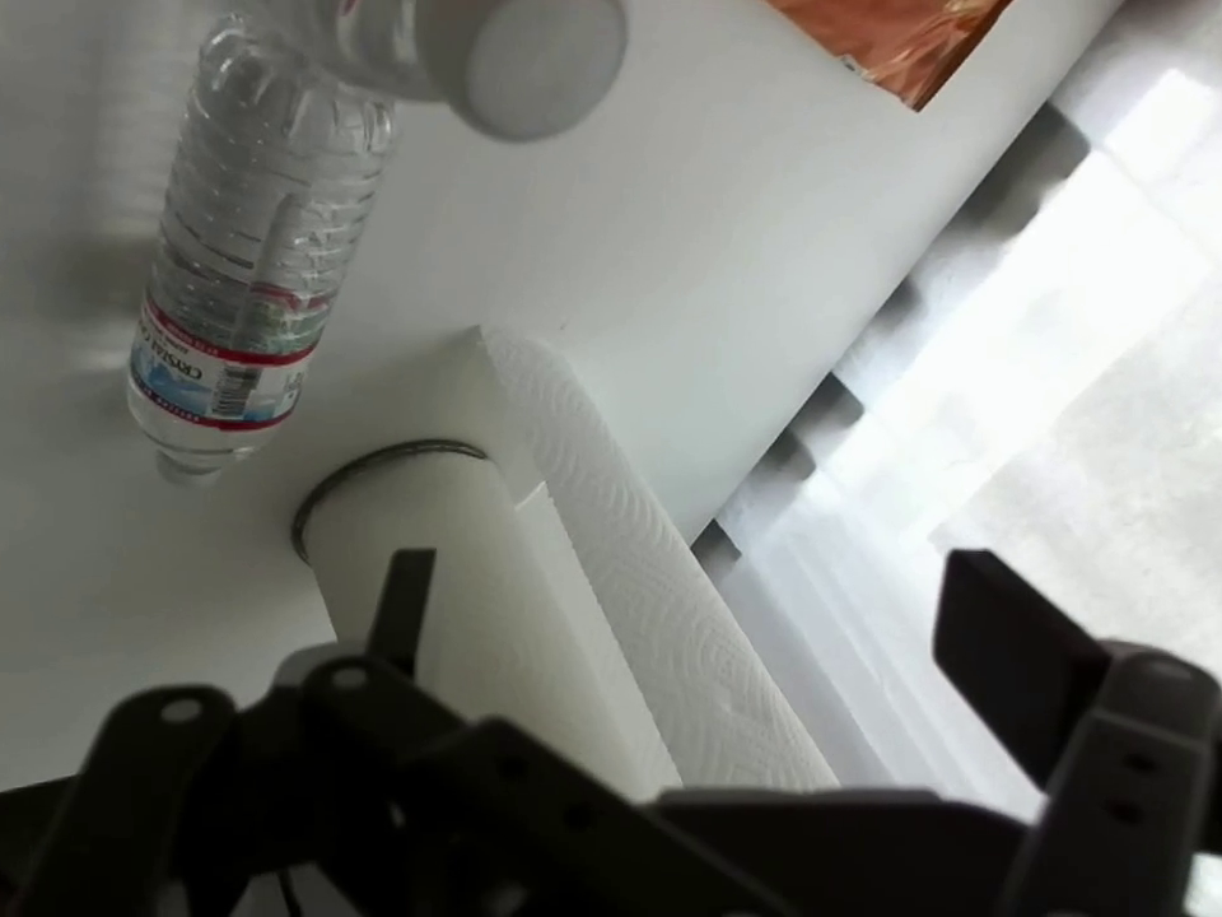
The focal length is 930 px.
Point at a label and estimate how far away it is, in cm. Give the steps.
Pixel: (215, 386)
Edge pixels: (132, 350), (297, 398)
Size in pixels = sqrt((297 - 132)^2 + (398 - 350)^2) = 172 px
Actual size: about 6.1 cm
Distance from the camera = focal length * actual size / size in pixels = 930 * 6.1 / 172 = 33.0 cm
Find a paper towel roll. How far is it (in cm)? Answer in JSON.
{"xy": [521, 660], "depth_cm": 44.2}
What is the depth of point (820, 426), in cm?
67.2
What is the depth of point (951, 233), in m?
0.569
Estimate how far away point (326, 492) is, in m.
0.511
